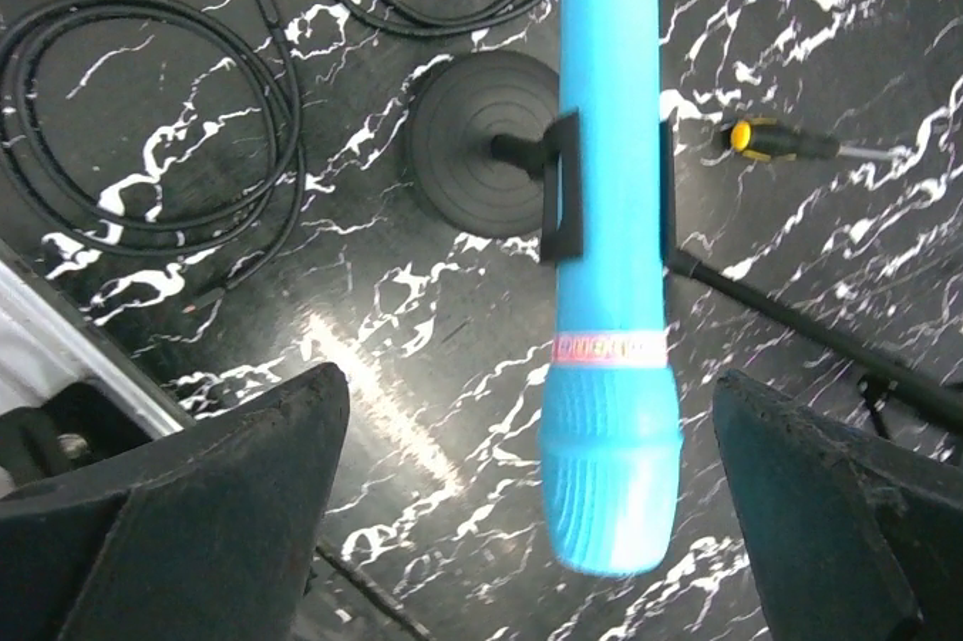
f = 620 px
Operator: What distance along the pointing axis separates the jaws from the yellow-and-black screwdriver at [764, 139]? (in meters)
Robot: 0.262
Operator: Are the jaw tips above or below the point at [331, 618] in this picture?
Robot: above
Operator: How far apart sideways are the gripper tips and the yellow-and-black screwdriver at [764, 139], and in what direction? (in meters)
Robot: 0.152 to the right
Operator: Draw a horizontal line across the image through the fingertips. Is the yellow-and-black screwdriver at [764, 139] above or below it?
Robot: above
